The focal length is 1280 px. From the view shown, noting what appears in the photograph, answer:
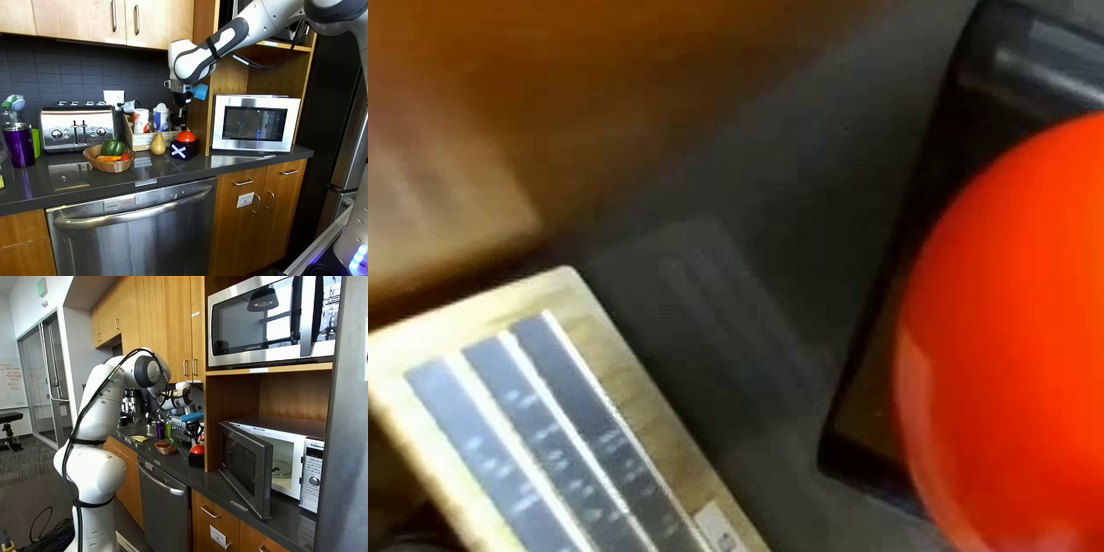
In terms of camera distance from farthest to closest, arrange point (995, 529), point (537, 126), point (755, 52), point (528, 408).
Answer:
1. point (528, 408)
2. point (755, 52)
3. point (537, 126)
4. point (995, 529)

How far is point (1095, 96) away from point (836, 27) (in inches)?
3.59

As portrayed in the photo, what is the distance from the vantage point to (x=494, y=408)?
293mm

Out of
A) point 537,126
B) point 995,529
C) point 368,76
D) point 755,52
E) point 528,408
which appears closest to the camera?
point 368,76

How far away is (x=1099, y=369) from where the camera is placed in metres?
0.166

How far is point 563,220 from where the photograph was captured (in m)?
0.320

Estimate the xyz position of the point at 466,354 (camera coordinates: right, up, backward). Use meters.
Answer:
(-0.057, -0.018, -0.296)

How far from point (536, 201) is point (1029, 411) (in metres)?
0.137

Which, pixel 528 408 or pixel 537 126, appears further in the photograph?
pixel 528 408

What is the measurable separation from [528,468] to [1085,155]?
15.6cm

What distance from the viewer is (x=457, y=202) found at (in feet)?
0.792

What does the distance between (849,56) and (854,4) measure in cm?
3.4

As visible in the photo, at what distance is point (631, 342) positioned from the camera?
0.355m

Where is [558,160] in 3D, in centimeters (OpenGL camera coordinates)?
(-3.2, 2.1, -25.5)

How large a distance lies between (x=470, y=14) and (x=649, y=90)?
91 mm

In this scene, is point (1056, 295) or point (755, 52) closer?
point (1056, 295)

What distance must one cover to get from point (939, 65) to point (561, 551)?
0.460 ft

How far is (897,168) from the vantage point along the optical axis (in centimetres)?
31.7

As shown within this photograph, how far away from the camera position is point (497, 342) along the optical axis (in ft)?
1.007

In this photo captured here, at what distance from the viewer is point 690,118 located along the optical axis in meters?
0.296

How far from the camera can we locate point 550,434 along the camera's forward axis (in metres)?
0.302

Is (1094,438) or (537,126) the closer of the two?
(1094,438)

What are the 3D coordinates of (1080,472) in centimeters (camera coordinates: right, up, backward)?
(4.6, -2.7, -16.8)
